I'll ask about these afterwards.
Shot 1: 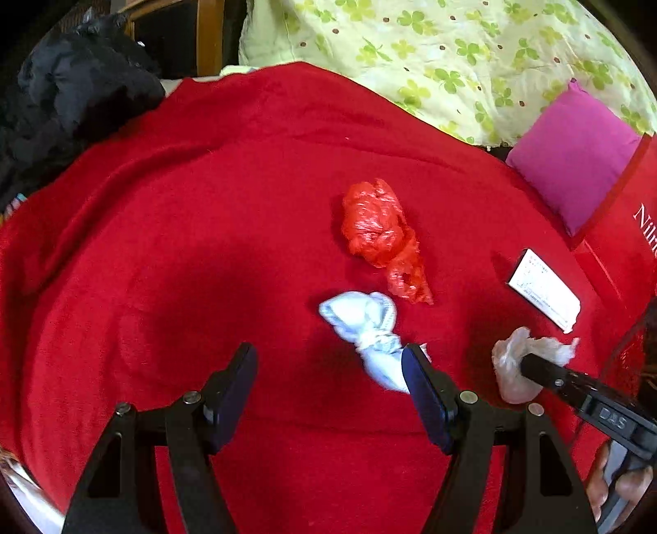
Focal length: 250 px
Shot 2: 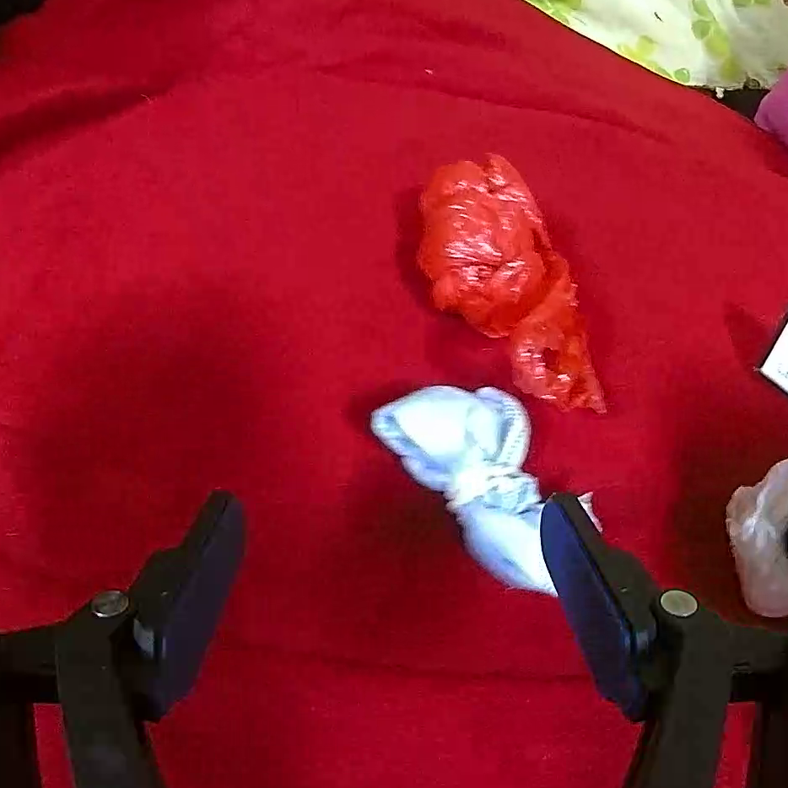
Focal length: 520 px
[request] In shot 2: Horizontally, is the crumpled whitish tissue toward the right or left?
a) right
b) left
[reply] a)
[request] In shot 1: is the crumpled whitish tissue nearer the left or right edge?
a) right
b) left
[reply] a)
